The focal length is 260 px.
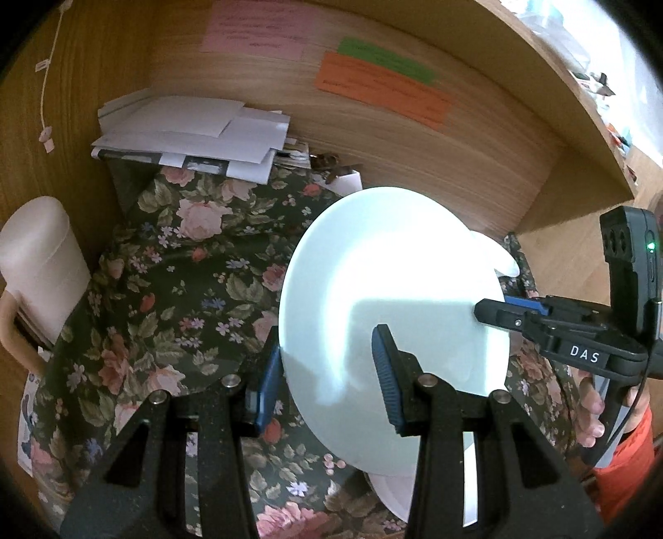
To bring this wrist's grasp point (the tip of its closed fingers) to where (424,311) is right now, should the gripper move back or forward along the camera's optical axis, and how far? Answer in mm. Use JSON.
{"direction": "forward", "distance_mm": 25}

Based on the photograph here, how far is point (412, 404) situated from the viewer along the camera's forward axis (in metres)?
0.068

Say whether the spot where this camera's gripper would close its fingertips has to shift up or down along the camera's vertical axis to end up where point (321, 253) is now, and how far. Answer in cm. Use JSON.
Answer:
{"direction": "up", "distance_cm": 4.2}

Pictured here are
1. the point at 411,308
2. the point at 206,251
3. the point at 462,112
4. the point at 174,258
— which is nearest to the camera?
the point at 411,308

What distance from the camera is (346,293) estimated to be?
13.9 centimetres

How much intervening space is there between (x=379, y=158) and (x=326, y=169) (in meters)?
0.112

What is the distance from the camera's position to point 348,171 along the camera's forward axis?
331 mm

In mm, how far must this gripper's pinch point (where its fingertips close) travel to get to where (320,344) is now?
14

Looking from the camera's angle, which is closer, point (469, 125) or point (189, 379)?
point (189, 379)

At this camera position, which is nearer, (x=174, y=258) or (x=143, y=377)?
(x=143, y=377)

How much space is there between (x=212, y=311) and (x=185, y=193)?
0.123 meters

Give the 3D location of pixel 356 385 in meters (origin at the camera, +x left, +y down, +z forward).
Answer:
(-0.013, 0.060, 0.118)

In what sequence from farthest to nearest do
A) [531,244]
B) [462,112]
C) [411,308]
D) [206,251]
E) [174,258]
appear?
[531,244] → [462,112] → [206,251] → [174,258] → [411,308]

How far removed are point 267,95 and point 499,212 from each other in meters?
0.510

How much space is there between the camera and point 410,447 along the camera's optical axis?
10.5 cm

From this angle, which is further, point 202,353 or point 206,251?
point 206,251

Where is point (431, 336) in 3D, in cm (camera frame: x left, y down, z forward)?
(-6.4, 4.5, 15.0)

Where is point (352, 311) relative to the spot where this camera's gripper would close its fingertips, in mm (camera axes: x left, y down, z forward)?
(-12, -11, 6)

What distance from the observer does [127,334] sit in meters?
0.190

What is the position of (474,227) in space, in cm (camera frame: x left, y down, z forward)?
(-31.5, -8.8, 49.4)

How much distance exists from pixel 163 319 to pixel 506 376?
0.425 meters

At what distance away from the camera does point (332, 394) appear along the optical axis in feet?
0.363

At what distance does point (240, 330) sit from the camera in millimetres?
233

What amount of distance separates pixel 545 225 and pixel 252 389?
0.612m

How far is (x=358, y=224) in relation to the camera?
15.7 centimetres

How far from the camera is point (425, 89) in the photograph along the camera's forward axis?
29.5 cm

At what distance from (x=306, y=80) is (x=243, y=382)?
36.3 centimetres
